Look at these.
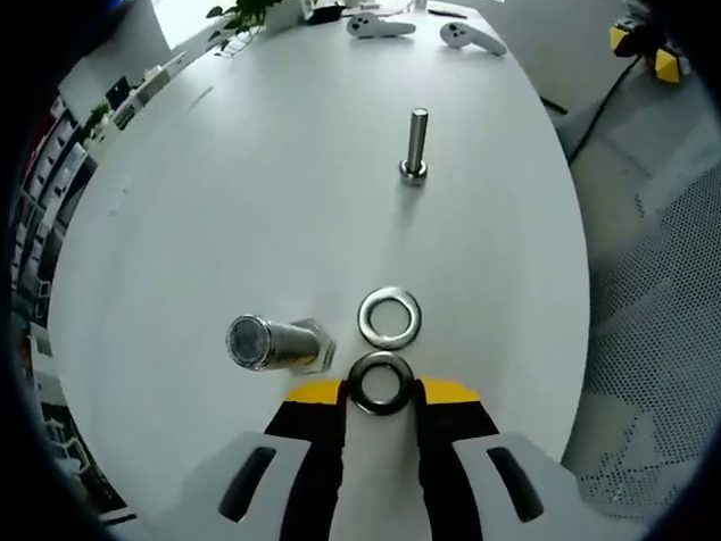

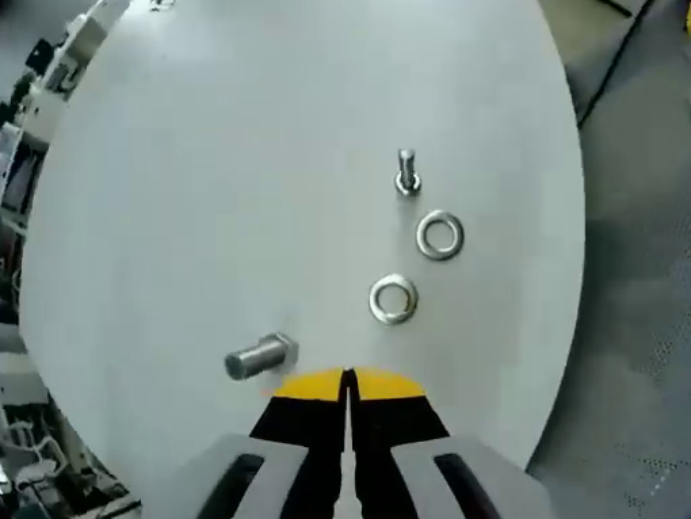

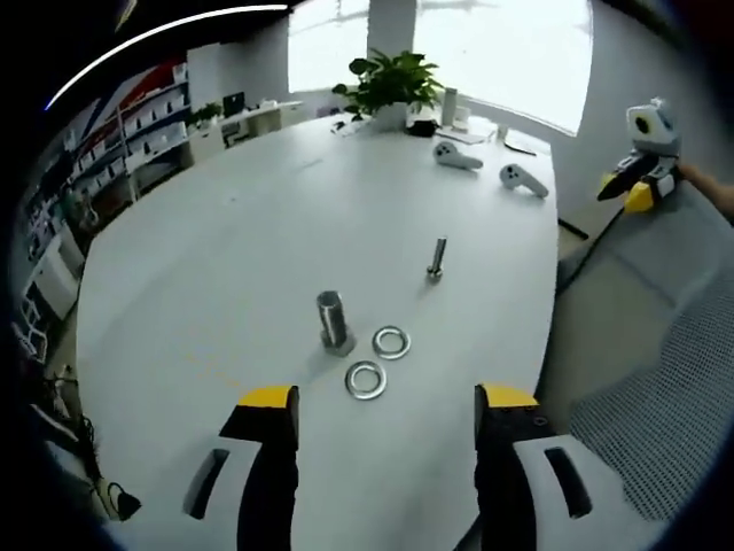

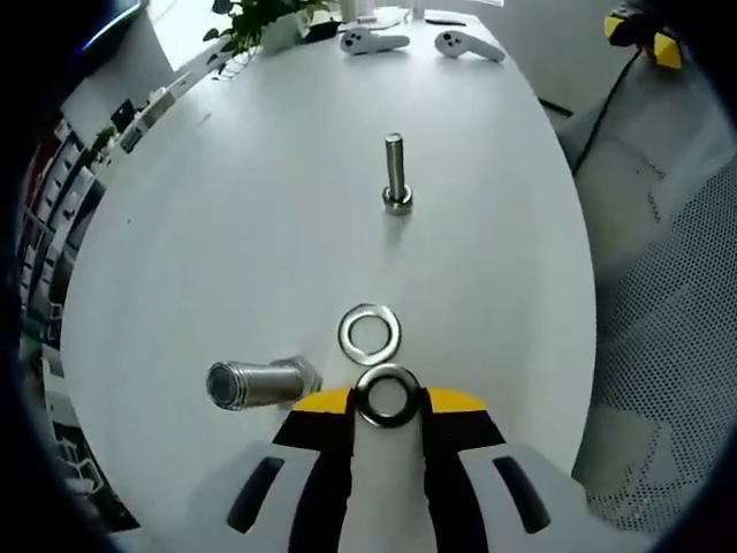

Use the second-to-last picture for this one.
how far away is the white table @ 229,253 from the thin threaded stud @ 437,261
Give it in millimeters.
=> Estimated: 294mm.
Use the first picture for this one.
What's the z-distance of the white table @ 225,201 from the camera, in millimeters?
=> It's roughly 179mm from the lens.
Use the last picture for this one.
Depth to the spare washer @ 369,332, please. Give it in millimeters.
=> It's roughly 141mm from the lens.
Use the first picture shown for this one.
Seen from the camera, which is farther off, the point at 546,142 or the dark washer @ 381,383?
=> That's the point at 546,142.
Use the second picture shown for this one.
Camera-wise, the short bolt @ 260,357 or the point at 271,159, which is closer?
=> the short bolt @ 260,357
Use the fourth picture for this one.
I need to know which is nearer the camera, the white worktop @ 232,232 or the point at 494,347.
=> Closer: the point at 494,347
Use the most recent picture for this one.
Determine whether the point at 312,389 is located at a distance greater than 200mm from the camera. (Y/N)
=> N
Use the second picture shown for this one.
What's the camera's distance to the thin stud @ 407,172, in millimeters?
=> About 177mm.
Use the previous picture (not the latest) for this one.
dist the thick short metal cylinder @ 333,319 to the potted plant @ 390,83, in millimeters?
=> That's roughly 887mm.
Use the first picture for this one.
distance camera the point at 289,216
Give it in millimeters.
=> I'd say 166mm.
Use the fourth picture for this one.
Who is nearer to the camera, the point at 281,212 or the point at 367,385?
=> The closer one is the point at 367,385.
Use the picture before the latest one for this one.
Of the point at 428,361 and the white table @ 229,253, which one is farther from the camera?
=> The white table @ 229,253.
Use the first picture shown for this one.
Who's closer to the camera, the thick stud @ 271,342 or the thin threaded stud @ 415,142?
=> That would be the thick stud.
